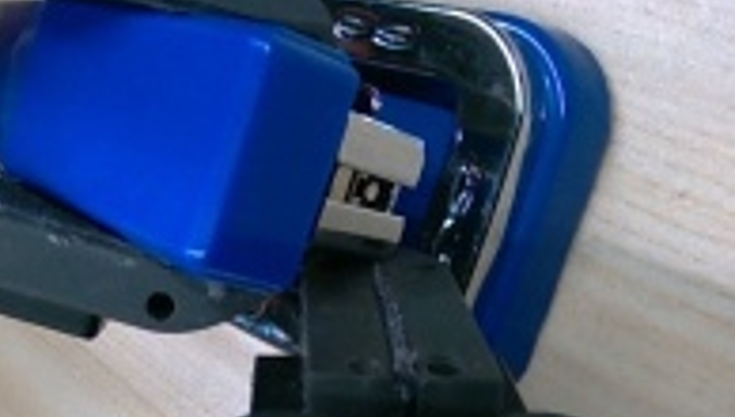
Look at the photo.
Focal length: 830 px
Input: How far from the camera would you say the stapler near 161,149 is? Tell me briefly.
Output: Approximately 75mm.
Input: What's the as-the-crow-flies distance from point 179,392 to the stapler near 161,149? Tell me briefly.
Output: ~89mm
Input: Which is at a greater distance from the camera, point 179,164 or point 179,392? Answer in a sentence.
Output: Point 179,392 is farther.
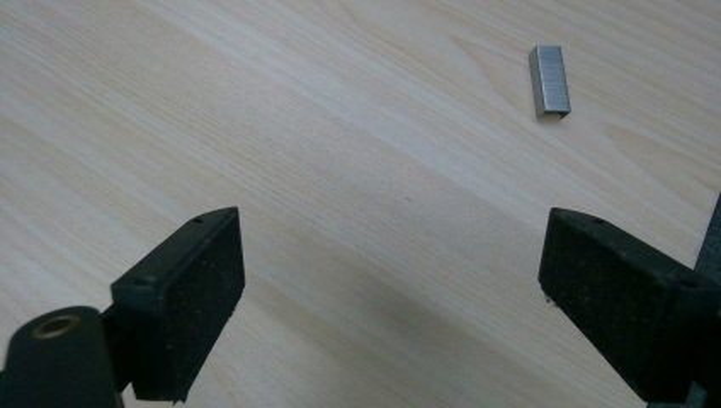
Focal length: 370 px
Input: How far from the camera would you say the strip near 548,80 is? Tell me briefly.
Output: Approximately 175mm.
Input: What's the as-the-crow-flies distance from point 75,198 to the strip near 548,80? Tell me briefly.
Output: ~222mm
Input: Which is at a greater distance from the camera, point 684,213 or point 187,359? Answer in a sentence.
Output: Point 684,213 is farther.
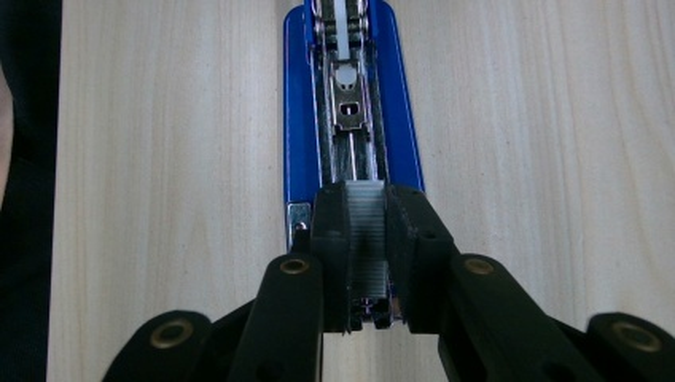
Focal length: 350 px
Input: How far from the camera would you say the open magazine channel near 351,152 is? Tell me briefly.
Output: Approximately 128mm.
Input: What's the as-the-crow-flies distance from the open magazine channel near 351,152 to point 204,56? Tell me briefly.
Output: ~86mm
